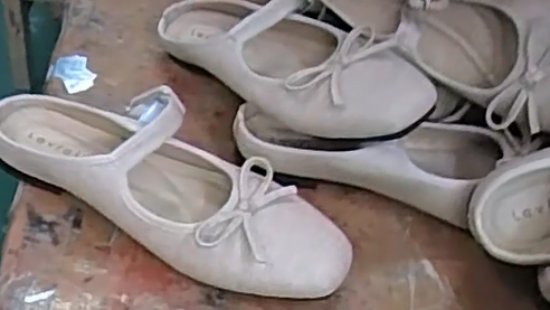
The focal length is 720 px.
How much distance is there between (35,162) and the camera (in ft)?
1.43

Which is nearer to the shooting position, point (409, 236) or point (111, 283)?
point (111, 283)

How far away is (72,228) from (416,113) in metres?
0.22

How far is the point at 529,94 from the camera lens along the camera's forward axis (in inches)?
17.56

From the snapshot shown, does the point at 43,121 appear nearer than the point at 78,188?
No

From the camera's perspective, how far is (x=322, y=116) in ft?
1.43

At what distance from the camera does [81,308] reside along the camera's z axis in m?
0.41

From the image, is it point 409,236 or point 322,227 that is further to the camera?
point 409,236

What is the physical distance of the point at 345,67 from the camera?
45.2cm

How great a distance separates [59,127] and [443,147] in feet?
0.88

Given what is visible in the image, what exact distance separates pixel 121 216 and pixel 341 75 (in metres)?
0.16

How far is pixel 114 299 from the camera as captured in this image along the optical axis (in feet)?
1.35

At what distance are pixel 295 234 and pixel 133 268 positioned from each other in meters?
0.10

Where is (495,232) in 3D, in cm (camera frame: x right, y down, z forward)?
(12.9, 4.5, 42.9)

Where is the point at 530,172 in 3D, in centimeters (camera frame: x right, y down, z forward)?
(14.5, 1.0, 41.6)

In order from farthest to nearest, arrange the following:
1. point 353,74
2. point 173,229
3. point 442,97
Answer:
point 442,97 > point 353,74 > point 173,229

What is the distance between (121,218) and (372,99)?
165 mm

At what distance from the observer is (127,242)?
43.7cm

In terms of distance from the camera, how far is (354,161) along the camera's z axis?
17.67 inches

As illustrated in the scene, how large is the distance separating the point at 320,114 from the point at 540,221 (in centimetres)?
14.1

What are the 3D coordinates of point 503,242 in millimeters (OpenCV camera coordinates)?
(133, 51, 427)

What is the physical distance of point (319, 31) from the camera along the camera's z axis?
0.51m

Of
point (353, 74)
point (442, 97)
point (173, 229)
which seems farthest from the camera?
point (442, 97)
